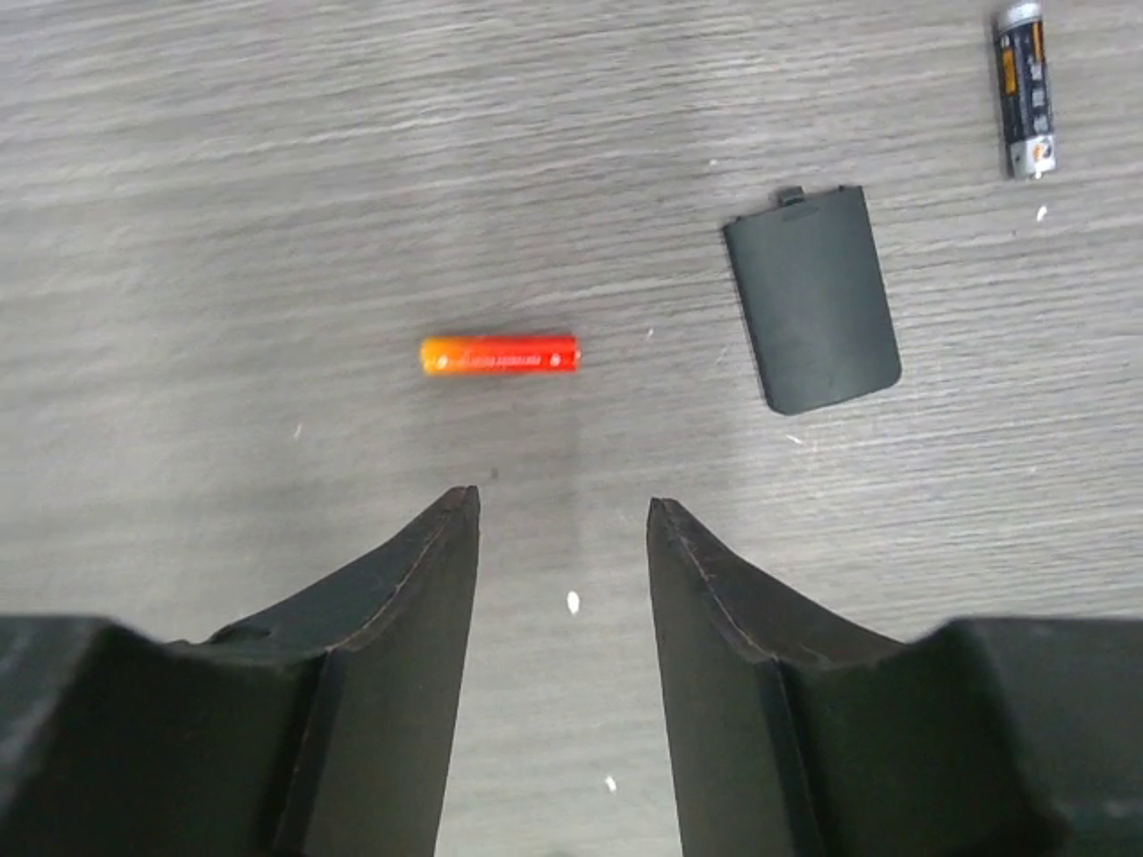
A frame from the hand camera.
Q: If you measured the small black cover with a tape, what would you get along its longest side? (in mm)
A: 60 millimeters
Q: how wide would u say the small black cover is
(in mm)
A: 38 millimeters
Q: Depth to the small black cover, please. (in mm)
A: 189 millimeters
